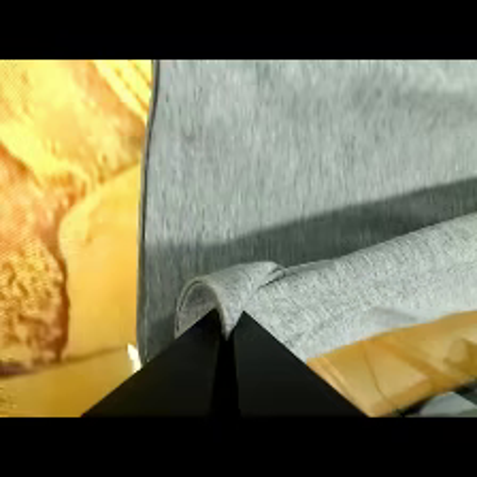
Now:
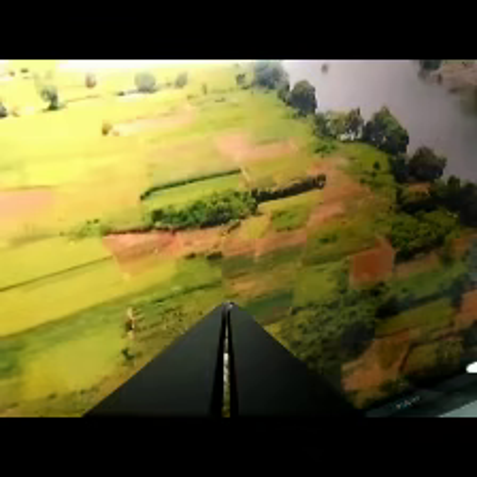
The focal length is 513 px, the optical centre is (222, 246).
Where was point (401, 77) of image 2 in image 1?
out of view
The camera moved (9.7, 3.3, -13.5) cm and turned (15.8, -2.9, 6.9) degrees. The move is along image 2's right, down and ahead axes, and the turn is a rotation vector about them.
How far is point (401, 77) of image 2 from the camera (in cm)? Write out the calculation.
Same point in image 1: out of view, so can't triangulate
Depth: about 38.1 cm
